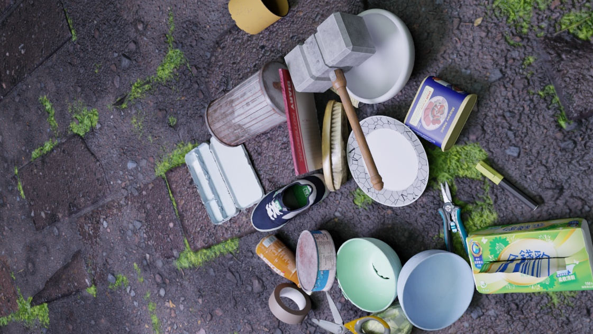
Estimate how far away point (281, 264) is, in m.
1.091
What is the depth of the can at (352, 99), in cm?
100.2
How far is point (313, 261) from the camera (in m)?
1.023
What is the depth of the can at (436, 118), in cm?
89.9
